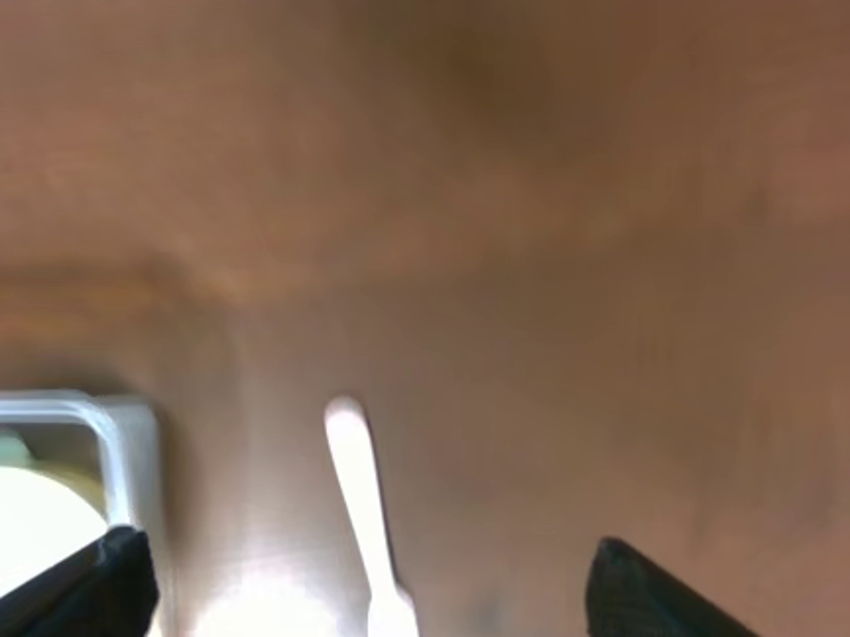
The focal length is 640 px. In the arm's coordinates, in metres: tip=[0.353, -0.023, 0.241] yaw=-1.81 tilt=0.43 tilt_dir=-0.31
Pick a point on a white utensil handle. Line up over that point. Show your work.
White utensil handle: at (349, 433)
Spot straight below the gripper: (349, 416)
Error right in the image ≈ 0.000 m
Error up in the image ≈ -0.009 m
Image right, in the arm's axes = (cos(yaw), sin(yaw)) = (cos(-1.81), sin(-1.81)) = (-0.237, -0.972)
Image up, in the arm's axes = (-sin(yaw), cos(yaw)) = (0.972, -0.237)
Move = error right * image right + error up * image up = 0.000 * (-0.237, -0.972) + (-0.009) * (0.972, -0.237) = (-0.009, 0.002) m
New position = tip + move = (0.353, -0.023) + (-0.009, 0.002) = (0.344, -0.021) m
Length of the move = sqrt((-0.009)^2 + 0.002^2) = 0.009 m
Lined up before the move (within 0.02 m)? 0.009 < 0.02, so yes
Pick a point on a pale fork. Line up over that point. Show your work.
Pale fork: at (392, 610)
Spot straight below the gripper: (349, 416)
Error right in the image ≈ 0.024 m
Error up in the image ≈ -0.107 m
Image right, in the arm's axes = (cos(yaw), sin(yaw)) = (cos(-1.81), sin(-1.81)) = (-0.237, -0.972)
Image up, in the arm's axes = (-sin(yaw), cos(yaw)) = (0.972, -0.237)
Move = error right * image right + error up * image up = 0.024 * (-0.237, -0.972) + (-0.107) * (0.972, -0.237) = (-0.110, 0.002) m
New position = tip + move = (0.353, -0.023) + (-0.110, 0.002) = (0.243, -0.021) m
Length of the move = sqrt((-0.110)^2 + 0.002^2) = 0.110 m
Lined up before the move (within 0.02 m)? 0.110 >= 0.02, so no
